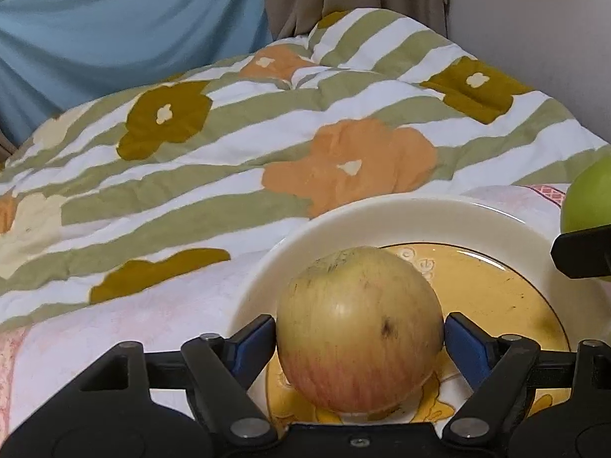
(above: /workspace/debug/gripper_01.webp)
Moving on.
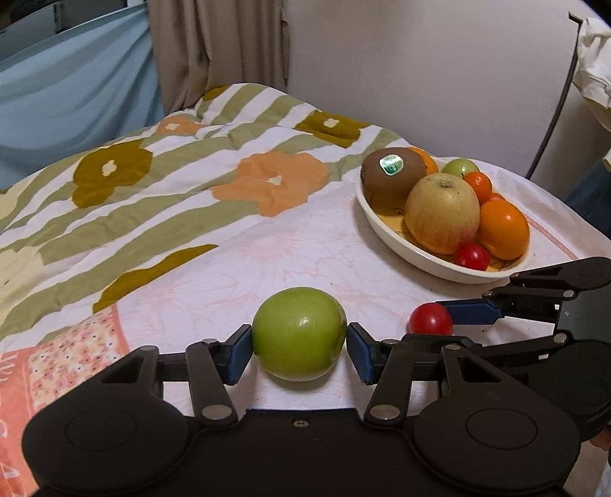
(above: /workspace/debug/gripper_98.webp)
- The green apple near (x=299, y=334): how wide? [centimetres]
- about 4.8 cm
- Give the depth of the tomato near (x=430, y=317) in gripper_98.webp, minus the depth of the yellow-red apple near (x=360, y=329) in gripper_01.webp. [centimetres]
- 4.9 cm
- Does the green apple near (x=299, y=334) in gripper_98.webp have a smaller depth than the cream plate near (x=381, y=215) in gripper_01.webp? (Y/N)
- Y
